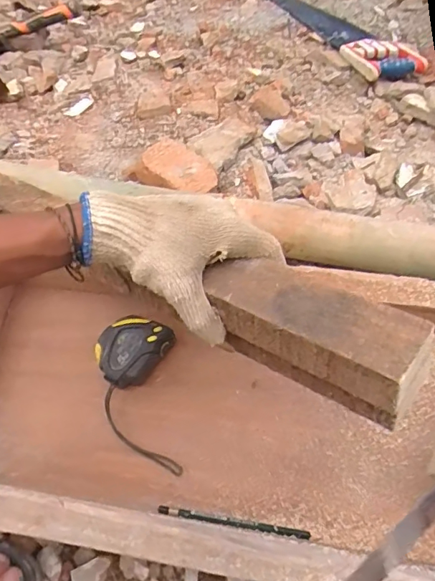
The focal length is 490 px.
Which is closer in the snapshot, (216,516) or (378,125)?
(216,516)

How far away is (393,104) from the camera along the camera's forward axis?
935 millimetres

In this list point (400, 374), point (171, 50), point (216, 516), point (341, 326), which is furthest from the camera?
point (171, 50)

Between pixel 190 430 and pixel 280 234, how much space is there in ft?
0.93

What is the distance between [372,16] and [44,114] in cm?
75.0

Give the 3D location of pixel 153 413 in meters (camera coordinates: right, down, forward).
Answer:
(-0.070, 0.133, 0.539)

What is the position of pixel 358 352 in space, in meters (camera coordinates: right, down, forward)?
(0.093, 0.041, 0.328)

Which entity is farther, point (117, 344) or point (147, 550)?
point (117, 344)

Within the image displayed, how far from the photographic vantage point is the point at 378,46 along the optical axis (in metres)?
0.97

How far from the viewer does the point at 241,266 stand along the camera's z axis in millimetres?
401

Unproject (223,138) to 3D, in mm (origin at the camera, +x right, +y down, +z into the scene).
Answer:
(11, -263, 851)

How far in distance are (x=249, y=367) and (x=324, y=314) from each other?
0.674 ft

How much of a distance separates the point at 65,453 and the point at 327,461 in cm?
27.2

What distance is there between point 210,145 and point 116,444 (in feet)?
1.73

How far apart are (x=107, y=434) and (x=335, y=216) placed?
39.4cm

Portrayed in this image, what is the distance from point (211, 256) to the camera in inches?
14.98

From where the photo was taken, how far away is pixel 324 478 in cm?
49.3

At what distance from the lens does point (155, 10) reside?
1.20 m

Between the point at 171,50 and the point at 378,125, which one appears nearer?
the point at 378,125

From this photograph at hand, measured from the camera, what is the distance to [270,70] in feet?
3.26

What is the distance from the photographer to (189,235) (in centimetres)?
37.5

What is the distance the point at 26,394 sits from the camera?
0.56m

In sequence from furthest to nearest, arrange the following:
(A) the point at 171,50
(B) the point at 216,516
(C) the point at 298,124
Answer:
(A) the point at 171,50 > (C) the point at 298,124 > (B) the point at 216,516
